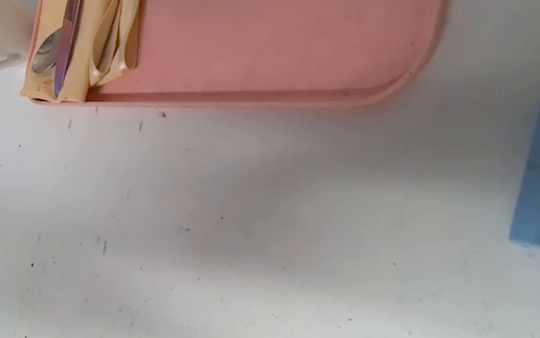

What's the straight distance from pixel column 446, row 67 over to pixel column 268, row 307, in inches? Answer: 5.8 inches
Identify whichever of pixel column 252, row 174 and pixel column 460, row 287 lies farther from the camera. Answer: pixel column 252, row 174
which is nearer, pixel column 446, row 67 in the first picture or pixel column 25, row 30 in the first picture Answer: pixel column 446, row 67 in the first picture
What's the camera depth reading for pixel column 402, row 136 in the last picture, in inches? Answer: 9.9 inches
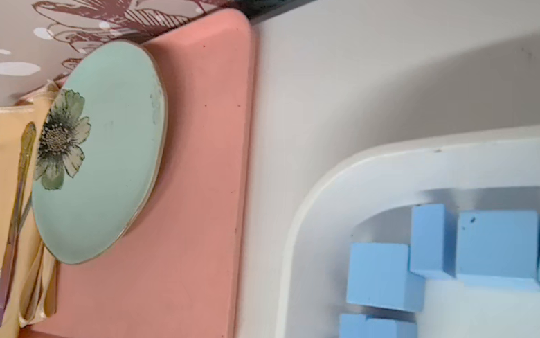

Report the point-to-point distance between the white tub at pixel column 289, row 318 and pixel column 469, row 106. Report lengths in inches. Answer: 5.7 inches
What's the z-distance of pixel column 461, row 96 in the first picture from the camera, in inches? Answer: 9.5 inches
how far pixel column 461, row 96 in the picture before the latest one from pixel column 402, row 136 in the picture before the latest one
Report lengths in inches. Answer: 1.2 inches
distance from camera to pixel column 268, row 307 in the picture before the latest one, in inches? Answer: 10.6 inches
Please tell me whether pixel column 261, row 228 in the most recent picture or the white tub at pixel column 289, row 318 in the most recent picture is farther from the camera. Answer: pixel column 261, row 228 in the most recent picture
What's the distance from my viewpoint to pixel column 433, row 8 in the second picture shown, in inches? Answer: 11.9 inches
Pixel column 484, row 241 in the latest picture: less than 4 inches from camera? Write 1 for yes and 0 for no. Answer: 0
